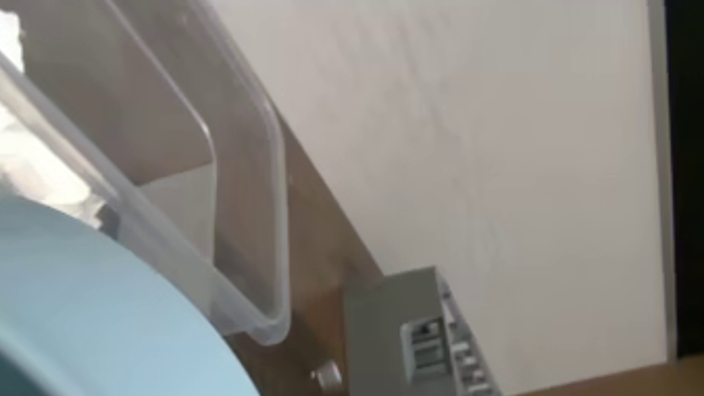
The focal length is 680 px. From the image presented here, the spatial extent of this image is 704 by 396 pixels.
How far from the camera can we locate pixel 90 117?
0.31 metres

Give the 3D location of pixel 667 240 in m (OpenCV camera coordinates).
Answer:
(0.428, 0.061, 0.963)

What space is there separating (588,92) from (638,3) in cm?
10.1

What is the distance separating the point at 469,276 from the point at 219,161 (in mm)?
683

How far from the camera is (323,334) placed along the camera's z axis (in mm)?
607

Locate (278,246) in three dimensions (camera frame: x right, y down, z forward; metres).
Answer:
(-0.032, 0.021, 0.283)

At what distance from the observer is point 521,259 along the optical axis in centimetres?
94.3

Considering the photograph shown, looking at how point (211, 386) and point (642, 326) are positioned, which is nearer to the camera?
point (211, 386)

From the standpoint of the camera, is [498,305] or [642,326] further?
[642,326]

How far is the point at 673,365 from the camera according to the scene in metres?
1.20

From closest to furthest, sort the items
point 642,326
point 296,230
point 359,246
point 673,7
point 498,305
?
point 296,230 < point 673,7 < point 359,246 < point 498,305 < point 642,326

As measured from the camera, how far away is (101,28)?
0.28m

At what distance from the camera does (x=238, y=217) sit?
0.980 ft

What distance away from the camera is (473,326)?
1.05 metres

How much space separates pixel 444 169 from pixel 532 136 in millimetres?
100

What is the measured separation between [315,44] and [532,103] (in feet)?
0.79

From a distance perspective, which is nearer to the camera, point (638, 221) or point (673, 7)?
point (673, 7)

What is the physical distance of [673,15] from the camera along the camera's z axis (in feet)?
2.25

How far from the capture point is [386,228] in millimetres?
854

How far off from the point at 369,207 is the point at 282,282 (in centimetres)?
55.3

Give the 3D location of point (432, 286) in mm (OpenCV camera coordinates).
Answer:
(77, 89, 676)

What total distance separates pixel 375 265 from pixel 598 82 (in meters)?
0.34

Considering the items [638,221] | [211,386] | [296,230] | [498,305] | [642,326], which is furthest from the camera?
[642,326]
